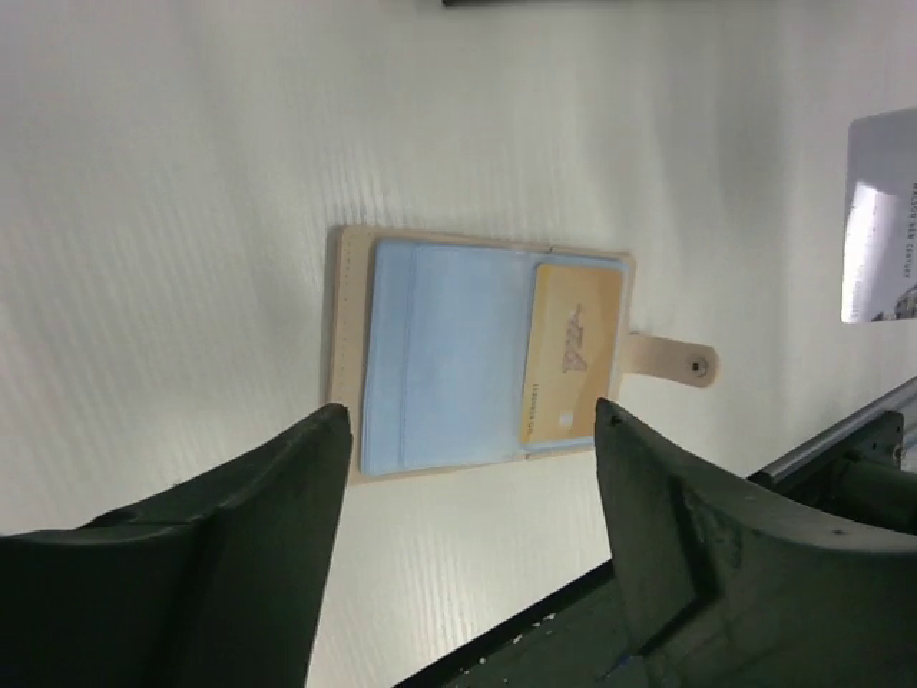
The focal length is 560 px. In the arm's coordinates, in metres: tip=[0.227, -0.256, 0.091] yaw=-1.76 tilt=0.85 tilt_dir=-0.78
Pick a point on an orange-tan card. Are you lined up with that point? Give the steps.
Orange-tan card: pixel (573, 370)
Spot straight below the gripper: (355, 358)
Error right in the image: about 0.110 m
Error up in the image: about -0.020 m
Image right, in the arm's axes = (cos(yaw), sin(yaw)) = (cos(-1.76), sin(-1.76)) = (-0.188, -0.982)
Image up, in the arm's axes = (-sin(yaw), cos(yaw)) = (0.982, -0.188)
Move = error right * image right + error up * image up = 0.110 * (-0.188, -0.982) + (-0.020) * (0.982, -0.188) = (-0.040, -0.104) m
New position = tip + move = (0.227, -0.256) + (-0.040, -0.104) = (0.187, -0.360) m
Length of the move = sqrt((-0.040)^2 + (-0.104)^2) = 0.111 m
Lined up (within 0.02 m)? 0.111 >= 0.02, so no
